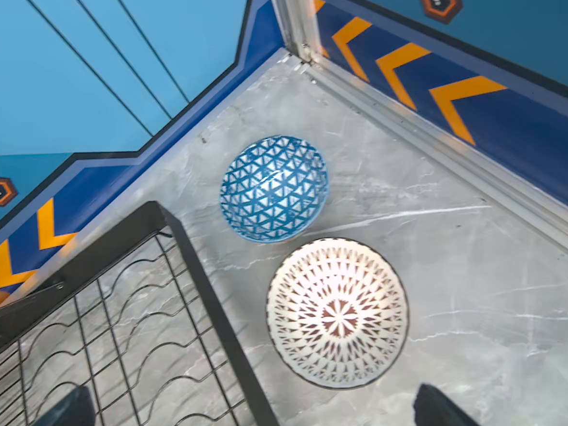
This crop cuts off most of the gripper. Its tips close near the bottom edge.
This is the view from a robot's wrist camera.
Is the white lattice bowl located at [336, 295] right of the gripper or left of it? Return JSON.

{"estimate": "right"}

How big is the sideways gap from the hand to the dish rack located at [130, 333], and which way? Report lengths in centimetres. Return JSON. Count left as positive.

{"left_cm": 13.7}

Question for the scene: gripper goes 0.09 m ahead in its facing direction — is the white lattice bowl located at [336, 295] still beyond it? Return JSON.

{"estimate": true}

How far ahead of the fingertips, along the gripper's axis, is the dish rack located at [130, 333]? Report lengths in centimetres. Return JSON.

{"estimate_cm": 21.6}

